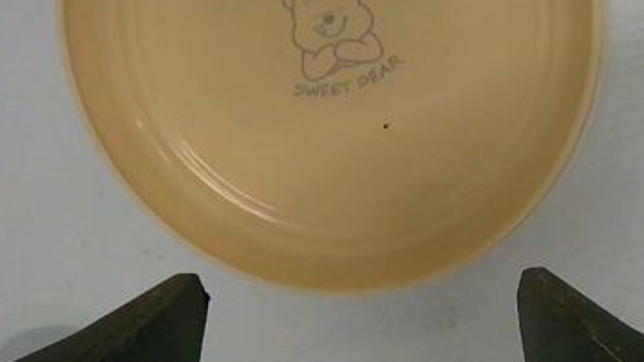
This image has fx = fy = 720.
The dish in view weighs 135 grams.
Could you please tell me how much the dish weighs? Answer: 135 grams
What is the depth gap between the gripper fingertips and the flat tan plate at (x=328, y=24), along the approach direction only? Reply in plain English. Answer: Roughly 14.4 centimetres ahead of the tips.
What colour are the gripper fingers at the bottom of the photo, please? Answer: Black or very dark
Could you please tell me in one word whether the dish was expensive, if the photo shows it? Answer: Unknown
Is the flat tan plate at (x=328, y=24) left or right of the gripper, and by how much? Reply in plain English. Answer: Best guess: 1.6 centimetres left.
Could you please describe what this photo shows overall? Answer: A round, shallow dish with a cartoon bear and some lettering printed on it rests on a pale surface, with its top cut off by the edge of the photo. Two dark gripper fingers reach in from the lower left and lower right corners.
